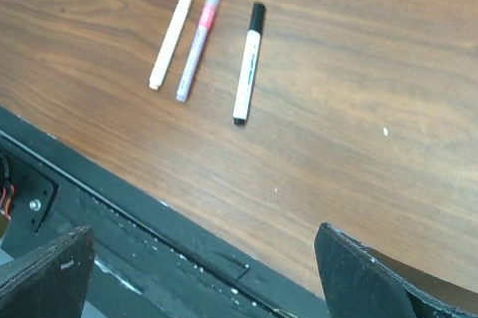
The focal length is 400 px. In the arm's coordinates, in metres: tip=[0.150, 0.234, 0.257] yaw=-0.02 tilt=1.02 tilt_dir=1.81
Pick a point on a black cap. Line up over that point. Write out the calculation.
Black cap: pixel (257, 9)
Where the gripper would land: (308, 228)
Offset right in the image ~ -0.040 m
Offset up in the image ~ 0.217 m
Image right, in the arm's axes = (cos(yaw), sin(yaw)) = (cos(-0.02), sin(-0.02)) = (1.000, -0.020)
Image up, in the arm's axes = (-sin(yaw), cos(yaw)) = (0.020, 1.000)
Move = offset right * image right + offset up * image up = -0.040 * (1.000, -0.020) + 0.217 * (0.020, 1.000) = (-0.036, 0.218) m
Target = tip + move = (0.150, 0.234) + (-0.036, 0.218) = (0.114, 0.452) m
Length of the move = sqrt((-0.036)**2 + 0.218**2) = 0.221 m
Lined up before the move (within 0.02 m)? 0.221 >= 0.02, so no
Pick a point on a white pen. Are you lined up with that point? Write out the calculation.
White pen: pixel (180, 15)
Where the gripper would land: (308, 228)
Offset right in the image ~ -0.126 m
Offset up in the image ~ 0.229 m
Image right, in the arm's axes = (cos(yaw), sin(yaw)) = (cos(-0.02), sin(-0.02)) = (1.000, -0.020)
Image up, in the arm's axes = (-sin(yaw), cos(yaw)) = (0.020, 1.000)
Move = offset right * image right + offset up * image up = -0.126 * (1.000, -0.020) + 0.229 * (0.020, 1.000) = (-0.121, 0.232) m
Target = tip + move = (0.150, 0.234) + (-0.121, 0.232) = (0.029, 0.466) m
Length of the move = sqrt((-0.121)**2 + 0.232**2) = 0.262 m
Lined up (within 0.02 m)? 0.262 >= 0.02, so no
